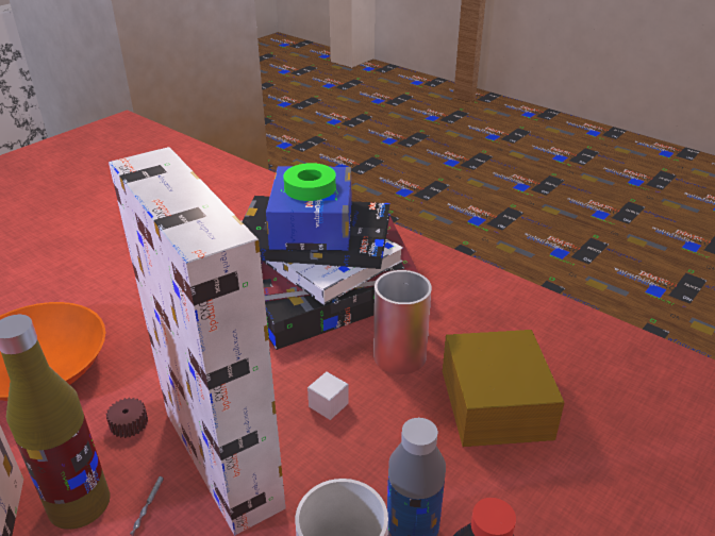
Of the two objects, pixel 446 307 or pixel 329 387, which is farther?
pixel 446 307

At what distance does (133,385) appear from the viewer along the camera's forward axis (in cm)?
82.8

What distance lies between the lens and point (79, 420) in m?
0.622

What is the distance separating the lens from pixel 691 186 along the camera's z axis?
2.548 meters

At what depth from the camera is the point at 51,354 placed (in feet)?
2.844

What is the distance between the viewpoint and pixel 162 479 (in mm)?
713

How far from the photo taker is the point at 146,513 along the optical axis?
683 millimetres

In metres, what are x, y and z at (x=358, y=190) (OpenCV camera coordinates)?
(0.002, -0.281, 2.527)

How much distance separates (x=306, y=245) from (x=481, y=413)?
1.018ft

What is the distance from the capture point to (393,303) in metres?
0.783

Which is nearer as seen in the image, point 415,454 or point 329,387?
point 415,454

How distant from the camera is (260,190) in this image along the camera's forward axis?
1215 mm

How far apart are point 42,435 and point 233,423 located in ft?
0.546

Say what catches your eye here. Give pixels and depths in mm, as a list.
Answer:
- box (310,216): 860 mm
- mug (401,321): 795 mm

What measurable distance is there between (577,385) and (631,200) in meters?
1.827

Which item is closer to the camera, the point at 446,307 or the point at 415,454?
the point at 415,454

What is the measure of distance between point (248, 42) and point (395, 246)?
4.747ft

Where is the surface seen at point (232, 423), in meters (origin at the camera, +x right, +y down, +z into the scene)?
(-0.105, 0.131, 0.585)
